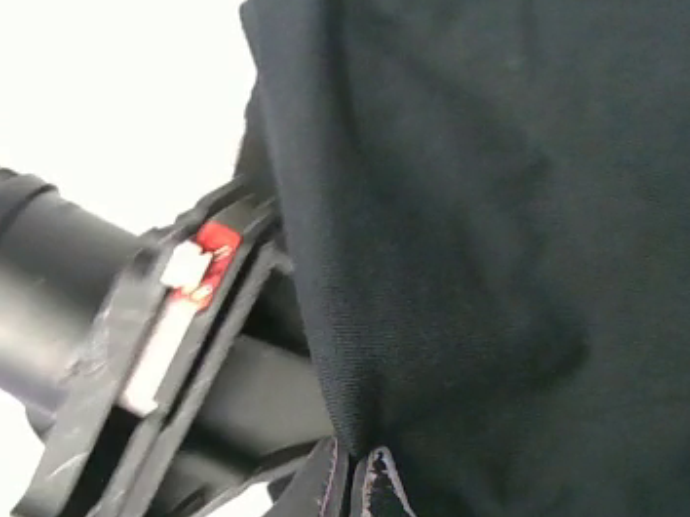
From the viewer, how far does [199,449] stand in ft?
0.619

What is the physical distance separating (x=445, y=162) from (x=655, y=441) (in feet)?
0.273

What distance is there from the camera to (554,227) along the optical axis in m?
0.183

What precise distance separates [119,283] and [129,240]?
28mm

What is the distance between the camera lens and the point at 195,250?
0.169 meters

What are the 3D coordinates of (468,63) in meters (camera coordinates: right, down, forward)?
(0.032, -0.049, 0.196)

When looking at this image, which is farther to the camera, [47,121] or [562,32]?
[47,121]

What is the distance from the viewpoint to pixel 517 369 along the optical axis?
0.174 metres

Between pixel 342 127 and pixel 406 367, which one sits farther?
pixel 342 127

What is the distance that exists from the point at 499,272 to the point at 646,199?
0.128 ft

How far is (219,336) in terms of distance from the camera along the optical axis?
0.178 metres

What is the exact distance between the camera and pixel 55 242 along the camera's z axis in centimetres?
18.6

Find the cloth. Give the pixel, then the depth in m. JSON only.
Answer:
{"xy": [638, 248], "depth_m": 0.178}

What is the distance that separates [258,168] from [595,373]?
98mm

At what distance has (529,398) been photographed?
0.174 m

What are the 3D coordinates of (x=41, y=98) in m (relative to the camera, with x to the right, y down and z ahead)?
(-0.137, -0.072, 0.363)

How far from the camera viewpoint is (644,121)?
0.594 feet

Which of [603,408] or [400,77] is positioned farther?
[400,77]
